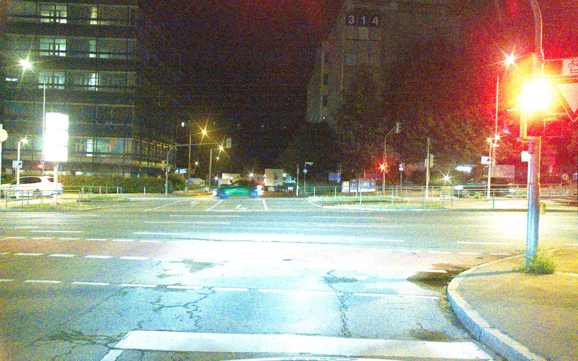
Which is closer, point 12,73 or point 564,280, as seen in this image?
point 564,280

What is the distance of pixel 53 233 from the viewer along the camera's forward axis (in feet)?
44.2

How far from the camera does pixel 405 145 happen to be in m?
53.6

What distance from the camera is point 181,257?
959 centimetres

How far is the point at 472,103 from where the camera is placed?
169ft

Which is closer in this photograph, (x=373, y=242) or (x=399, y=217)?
(x=373, y=242)

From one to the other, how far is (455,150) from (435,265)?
151ft

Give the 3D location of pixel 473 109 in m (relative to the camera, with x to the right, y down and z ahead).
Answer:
(18.35, -6.64, 49.76)

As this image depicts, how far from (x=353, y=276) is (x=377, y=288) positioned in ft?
2.88

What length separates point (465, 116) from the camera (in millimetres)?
51610

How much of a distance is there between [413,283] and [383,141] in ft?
153

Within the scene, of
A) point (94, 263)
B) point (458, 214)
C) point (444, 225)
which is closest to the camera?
point (94, 263)

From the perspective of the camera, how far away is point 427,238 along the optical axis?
45.9ft

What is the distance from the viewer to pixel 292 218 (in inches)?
761

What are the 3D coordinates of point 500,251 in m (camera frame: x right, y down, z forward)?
(4.98, 1.69, 11.69)

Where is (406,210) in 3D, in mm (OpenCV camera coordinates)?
(5349, 1479, 23019)

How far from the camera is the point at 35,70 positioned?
58309 mm

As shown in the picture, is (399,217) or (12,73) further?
(12,73)

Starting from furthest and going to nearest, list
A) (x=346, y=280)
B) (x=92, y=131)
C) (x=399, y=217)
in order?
(x=92, y=131) → (x=399, y=217) → (x=346, y=280)

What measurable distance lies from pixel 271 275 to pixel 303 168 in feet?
168

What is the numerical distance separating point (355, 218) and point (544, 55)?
11420mm

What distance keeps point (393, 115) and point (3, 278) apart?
2012 inches

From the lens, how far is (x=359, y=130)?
172ft
